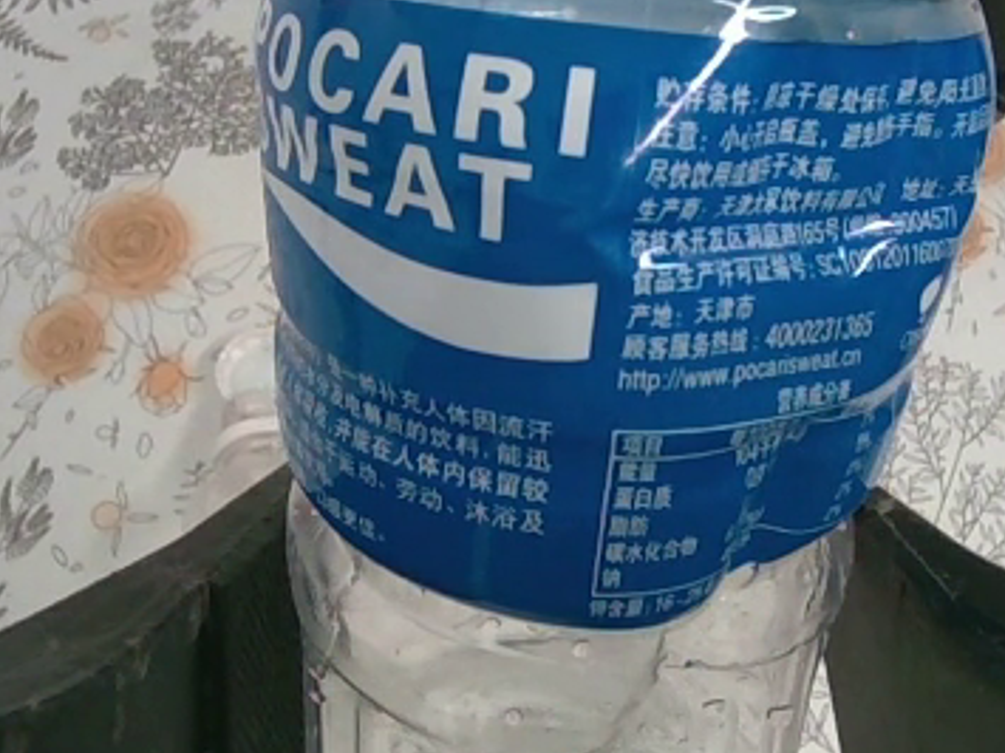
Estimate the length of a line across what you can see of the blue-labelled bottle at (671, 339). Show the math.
Actual span ≈ 5.5 cm
Edges: (278, 339), (921, 339)
Apparent span = 921 - 278 = 643 px
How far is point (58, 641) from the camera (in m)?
0.086
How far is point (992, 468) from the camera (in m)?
0.404
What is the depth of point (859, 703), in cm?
11.9
